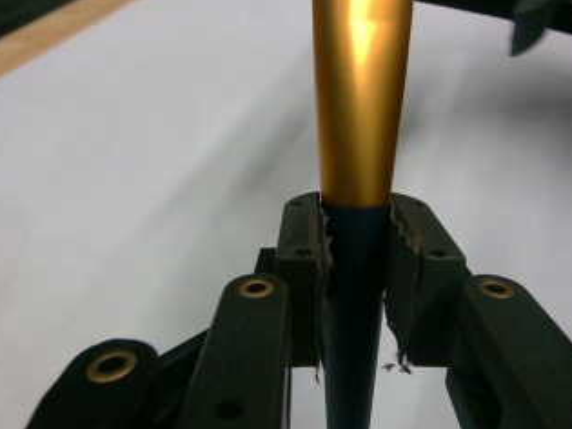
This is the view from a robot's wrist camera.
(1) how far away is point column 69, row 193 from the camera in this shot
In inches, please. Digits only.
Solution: 10.7
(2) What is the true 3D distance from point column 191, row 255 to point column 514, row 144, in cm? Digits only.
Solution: 25.5
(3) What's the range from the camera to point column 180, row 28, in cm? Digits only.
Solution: 41.3
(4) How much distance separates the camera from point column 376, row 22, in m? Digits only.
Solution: 0.077
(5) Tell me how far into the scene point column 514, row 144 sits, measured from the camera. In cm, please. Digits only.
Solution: 29.6
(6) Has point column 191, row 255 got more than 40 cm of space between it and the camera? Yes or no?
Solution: No
